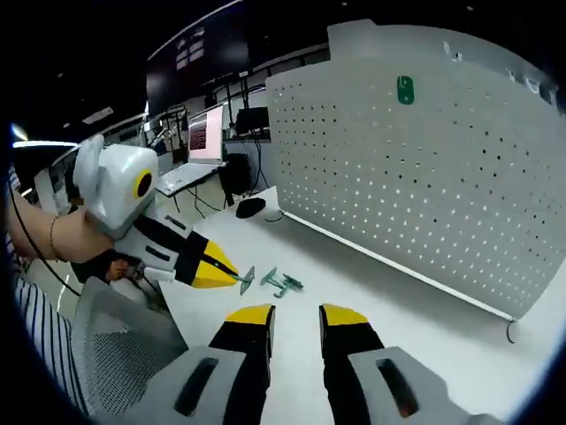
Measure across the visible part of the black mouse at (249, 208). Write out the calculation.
Actual size: about 8.1 cm
Edges: (237, 208), (263, 208)
Size in pixels = 263 - 237 = 26 px
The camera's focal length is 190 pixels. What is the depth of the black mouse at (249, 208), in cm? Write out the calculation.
Distance = focal length * actual size / size in pixels = 190 * 8.1 / 26 = 59.2 cm
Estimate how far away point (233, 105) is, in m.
4.72
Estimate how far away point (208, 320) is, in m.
0.26
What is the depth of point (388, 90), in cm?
20.4
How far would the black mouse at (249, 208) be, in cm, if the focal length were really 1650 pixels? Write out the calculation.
Distance = focal length * actual size / size in pixels = 1650 * 8.1 / 26 = 514.0 cm
